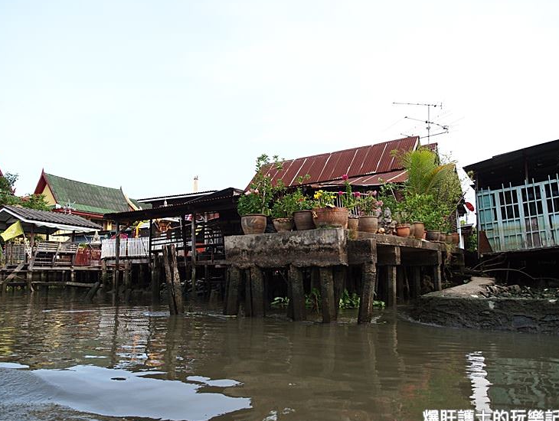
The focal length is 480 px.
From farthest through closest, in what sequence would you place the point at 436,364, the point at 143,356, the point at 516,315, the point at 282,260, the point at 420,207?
the point at 420,207 > the point at 282,260 > the point at 516,315 > the point at 143,356 > the point at 436,364

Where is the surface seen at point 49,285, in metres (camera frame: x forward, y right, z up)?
(22.05, -10.48, -3.40)

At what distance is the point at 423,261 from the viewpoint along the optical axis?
35.6 feet

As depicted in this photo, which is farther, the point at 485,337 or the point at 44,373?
the point at 485,337

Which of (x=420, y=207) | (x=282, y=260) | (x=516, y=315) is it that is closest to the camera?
(x=516, y=315)

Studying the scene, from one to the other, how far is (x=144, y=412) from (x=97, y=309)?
11.1m

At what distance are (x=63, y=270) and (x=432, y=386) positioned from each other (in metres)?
21.3

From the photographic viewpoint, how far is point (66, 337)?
7146 mm

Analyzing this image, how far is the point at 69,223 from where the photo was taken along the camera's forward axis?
2304 cm

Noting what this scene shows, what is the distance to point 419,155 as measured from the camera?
13474 millimetres

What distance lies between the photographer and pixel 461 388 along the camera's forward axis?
3.78 metres

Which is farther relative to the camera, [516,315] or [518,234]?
[518,234]

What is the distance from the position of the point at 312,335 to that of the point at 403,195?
9.22 metres

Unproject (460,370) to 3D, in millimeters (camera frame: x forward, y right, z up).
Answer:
(4380, 1660, -1464)

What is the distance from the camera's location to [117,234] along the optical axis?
18.3 m

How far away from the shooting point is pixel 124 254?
1959 cm

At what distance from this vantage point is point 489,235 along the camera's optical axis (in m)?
12.9

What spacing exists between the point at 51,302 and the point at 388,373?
601 inches

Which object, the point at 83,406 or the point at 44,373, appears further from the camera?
the point at 44,373

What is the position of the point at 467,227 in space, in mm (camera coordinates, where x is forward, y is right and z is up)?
(21462, 8454, -776)

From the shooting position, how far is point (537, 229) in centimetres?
1179

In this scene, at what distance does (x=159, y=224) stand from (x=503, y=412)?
2267 cm

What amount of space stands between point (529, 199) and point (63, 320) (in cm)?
1133
